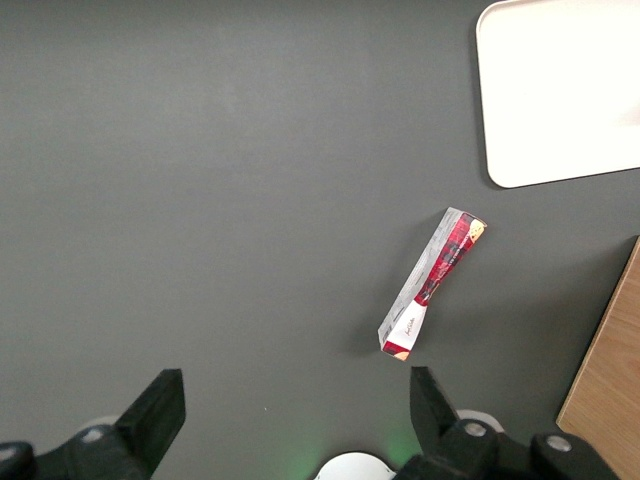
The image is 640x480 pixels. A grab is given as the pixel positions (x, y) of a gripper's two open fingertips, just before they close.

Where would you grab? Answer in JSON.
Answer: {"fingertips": [[404, 275], [442, 292]]}

